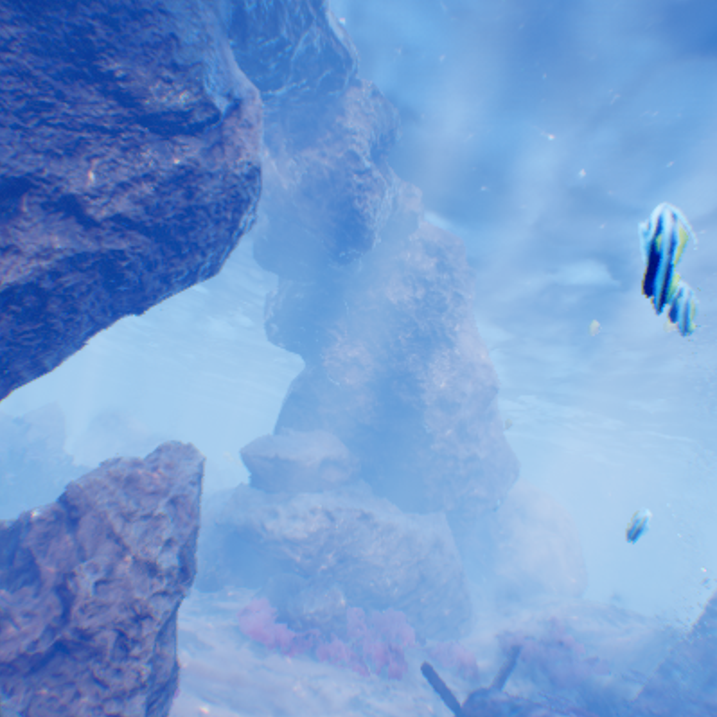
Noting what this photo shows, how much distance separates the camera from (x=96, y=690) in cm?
693

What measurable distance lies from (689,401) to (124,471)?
101ft

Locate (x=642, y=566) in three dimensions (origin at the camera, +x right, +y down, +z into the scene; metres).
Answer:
(24.31, 17.70, 48.74)

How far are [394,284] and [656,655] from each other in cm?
1262

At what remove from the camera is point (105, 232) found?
6944mm

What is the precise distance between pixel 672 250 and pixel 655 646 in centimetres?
1631

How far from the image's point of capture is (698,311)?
66.7ft

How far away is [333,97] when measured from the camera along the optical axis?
1304 centimetres

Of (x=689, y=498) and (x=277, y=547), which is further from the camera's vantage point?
(x=689, y=498)

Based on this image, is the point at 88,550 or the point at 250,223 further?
the point at 250,223

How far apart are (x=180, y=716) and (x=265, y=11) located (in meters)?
11.2

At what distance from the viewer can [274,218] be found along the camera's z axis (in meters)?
15.8

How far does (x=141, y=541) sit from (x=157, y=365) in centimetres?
6112

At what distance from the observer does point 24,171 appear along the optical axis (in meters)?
6.25

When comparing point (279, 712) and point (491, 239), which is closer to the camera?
point (279, 712)

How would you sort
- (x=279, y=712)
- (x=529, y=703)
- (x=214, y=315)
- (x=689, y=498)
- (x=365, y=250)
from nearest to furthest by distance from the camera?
(x=529, y=703), (x=279, y=712), (x=365, y=250), (x=214, y=315), (x=689, y=498)

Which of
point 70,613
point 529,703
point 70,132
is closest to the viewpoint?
point 70,132

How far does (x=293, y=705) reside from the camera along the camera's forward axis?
11375 mm

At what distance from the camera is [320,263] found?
57.4 ft

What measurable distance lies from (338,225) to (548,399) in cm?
2743

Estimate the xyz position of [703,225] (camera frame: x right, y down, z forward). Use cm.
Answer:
(953, -369, 1541)

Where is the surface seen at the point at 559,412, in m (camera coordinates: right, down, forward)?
(14.18, 3.70, 39.96)

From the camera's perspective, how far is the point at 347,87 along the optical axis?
12.5 metres
